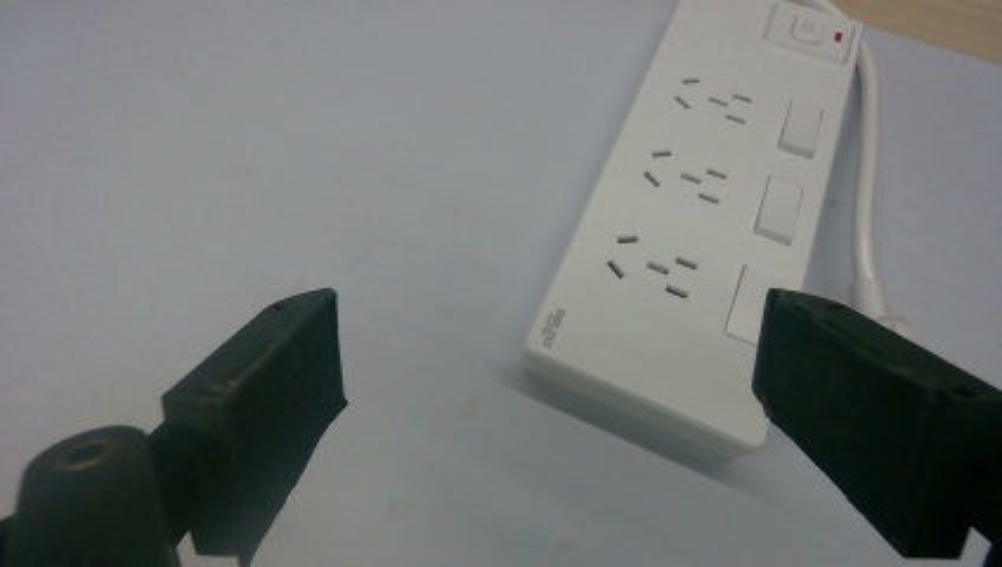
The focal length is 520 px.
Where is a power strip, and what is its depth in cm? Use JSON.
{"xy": [693, 237], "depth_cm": 19.5}
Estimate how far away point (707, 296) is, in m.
0.185
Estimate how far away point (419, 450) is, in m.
0.188
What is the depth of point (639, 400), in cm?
17.2
